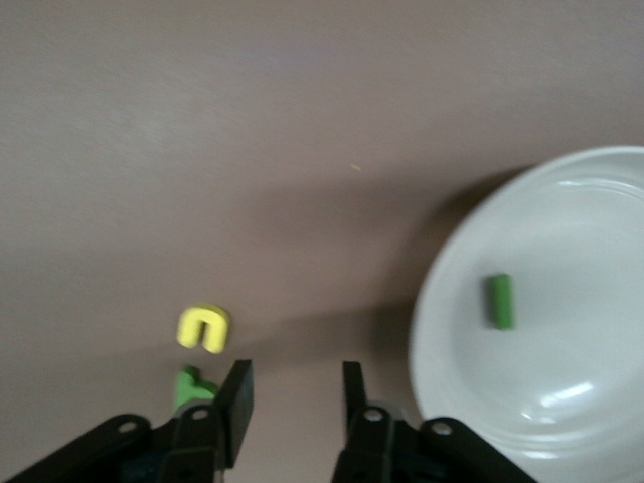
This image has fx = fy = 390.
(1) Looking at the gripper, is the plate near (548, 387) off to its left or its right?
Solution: right
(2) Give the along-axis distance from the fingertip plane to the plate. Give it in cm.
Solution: 6.4 cm
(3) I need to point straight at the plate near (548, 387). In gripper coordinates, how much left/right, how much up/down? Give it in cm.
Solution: right by 14.7 cm and down by 3.5 cm
